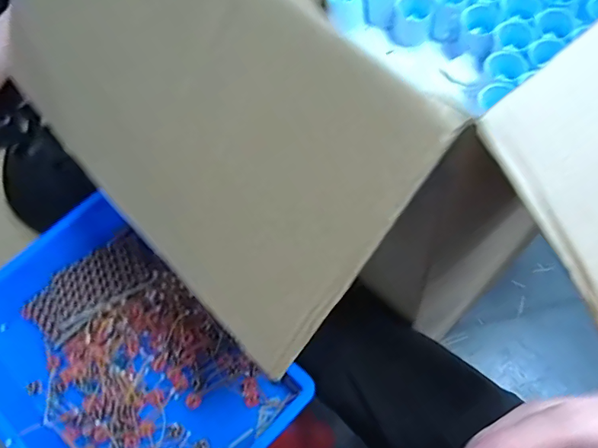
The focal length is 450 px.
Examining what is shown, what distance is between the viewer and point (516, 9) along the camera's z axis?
0.621 metres

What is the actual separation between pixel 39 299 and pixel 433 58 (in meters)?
0.656

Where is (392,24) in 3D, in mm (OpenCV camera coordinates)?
(138, -278, 656)

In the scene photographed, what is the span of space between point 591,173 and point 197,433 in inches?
21.53

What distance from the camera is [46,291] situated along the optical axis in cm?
69.0

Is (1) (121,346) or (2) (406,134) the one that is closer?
(2) (406,134)

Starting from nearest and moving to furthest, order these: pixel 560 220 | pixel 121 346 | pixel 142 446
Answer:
pixel 560 220 → pixel 142 446 → pixel 121 346

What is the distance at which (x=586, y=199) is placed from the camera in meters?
0.227

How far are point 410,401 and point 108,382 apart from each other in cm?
41.2

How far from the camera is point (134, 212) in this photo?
0.368m

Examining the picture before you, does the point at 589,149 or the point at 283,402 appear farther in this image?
the point at 283,402

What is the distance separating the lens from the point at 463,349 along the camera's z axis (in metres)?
0.993

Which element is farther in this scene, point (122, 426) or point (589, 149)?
point (122, 426)

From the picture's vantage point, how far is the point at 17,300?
2.375ft

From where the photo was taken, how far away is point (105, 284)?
2.186 feet

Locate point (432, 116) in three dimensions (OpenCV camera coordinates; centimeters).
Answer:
(6.9, -5.4, 22.7)

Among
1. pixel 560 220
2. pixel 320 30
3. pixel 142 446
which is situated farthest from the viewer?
pixel 142 446

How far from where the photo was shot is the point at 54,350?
659 millimetres

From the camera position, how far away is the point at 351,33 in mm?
651

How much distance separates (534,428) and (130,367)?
0.583 meters

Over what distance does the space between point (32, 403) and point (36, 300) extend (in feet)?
0.468

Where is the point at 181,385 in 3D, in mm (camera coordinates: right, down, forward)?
(-153, 220, 612)

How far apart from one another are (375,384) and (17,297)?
55.9 cm
